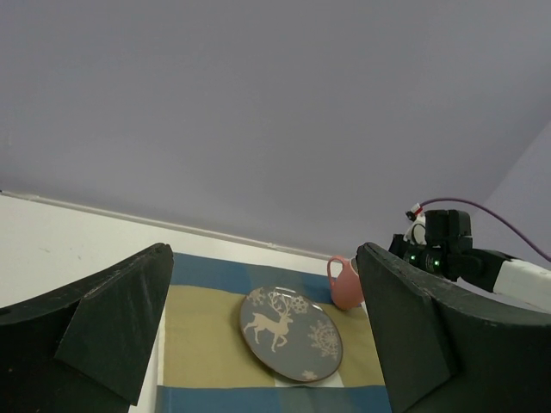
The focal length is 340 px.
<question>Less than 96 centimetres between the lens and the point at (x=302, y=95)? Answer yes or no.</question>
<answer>Yes</answer>
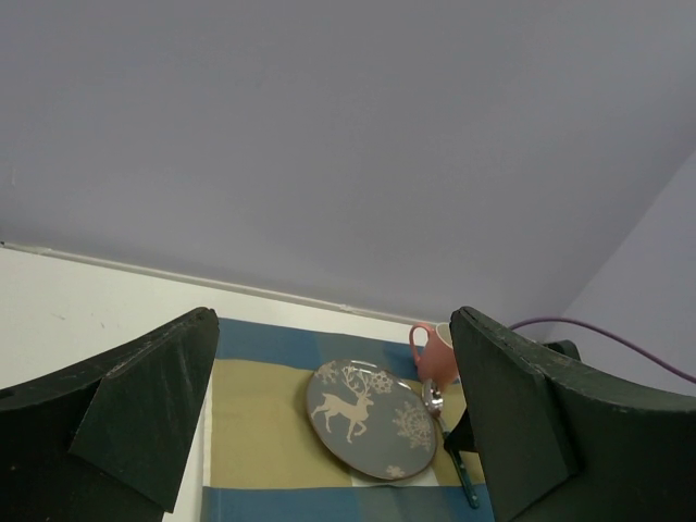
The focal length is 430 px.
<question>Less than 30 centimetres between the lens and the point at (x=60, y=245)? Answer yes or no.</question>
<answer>No</answer>
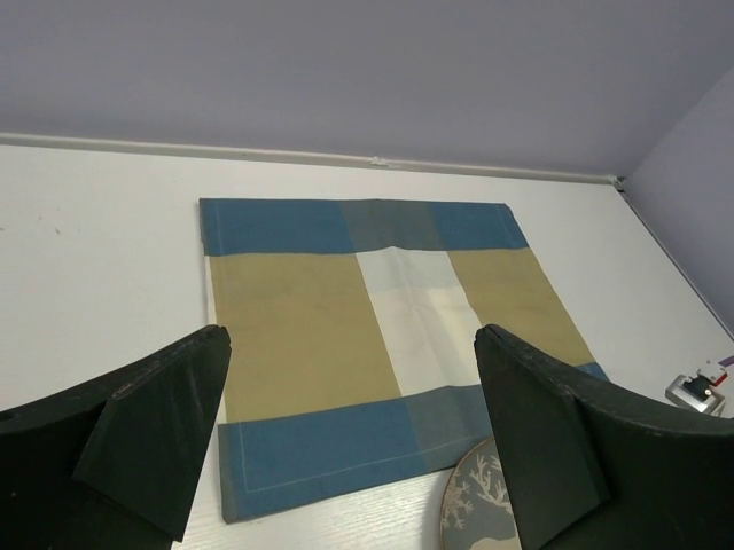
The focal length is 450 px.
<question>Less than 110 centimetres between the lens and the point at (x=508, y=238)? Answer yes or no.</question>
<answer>Yes</answer>
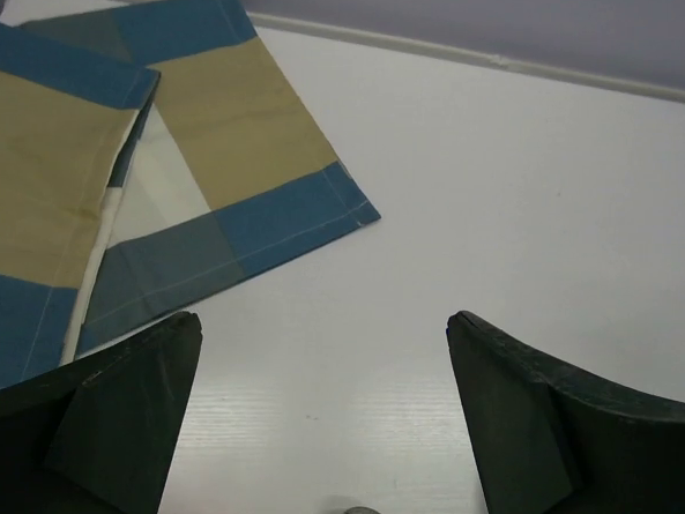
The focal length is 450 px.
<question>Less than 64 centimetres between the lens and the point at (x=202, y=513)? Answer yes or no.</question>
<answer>Yes</answer>
